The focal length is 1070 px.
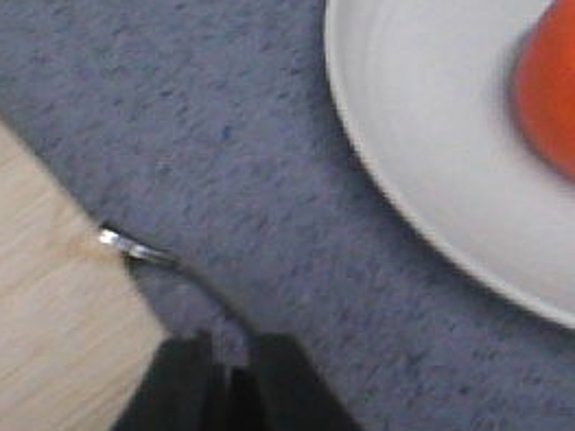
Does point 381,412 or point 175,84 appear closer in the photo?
point 381,412

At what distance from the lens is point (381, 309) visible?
32.7 centimetres

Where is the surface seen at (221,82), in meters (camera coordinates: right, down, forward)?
(-0.022, -0.045, 0.359)

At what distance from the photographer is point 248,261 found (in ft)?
1.08

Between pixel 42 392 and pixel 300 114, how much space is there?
128 mm

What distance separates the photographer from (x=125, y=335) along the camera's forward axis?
29.6 cm

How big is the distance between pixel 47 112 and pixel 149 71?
0.123ft

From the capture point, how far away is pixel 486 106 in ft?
1.20

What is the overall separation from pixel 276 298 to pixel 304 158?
5.1 centimetres

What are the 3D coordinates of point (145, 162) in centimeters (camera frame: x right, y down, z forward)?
(-4.6, -1.7, 34.1)

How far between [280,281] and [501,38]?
12.4 cm

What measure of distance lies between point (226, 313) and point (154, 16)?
0.11 m

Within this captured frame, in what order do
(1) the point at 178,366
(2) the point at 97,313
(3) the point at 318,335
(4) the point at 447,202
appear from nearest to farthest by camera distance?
(1) the point at 178,366
(2) the point at 97,313
(3) the point at 318,335
(4) the point at 447,202

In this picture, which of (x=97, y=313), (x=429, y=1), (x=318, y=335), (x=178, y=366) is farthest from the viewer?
(x=429, y=1)

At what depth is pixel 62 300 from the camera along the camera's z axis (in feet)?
0.98

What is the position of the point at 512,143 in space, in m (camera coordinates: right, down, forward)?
(0.074, -0.024, 0.360)

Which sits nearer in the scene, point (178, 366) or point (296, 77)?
point (178, 366)

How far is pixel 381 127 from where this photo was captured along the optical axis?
0.35 metres

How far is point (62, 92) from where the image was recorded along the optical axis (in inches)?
13.76

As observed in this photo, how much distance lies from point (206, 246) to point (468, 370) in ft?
0.28

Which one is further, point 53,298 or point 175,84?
point 175,84

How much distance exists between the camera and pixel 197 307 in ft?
1.04

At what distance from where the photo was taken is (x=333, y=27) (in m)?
0.34
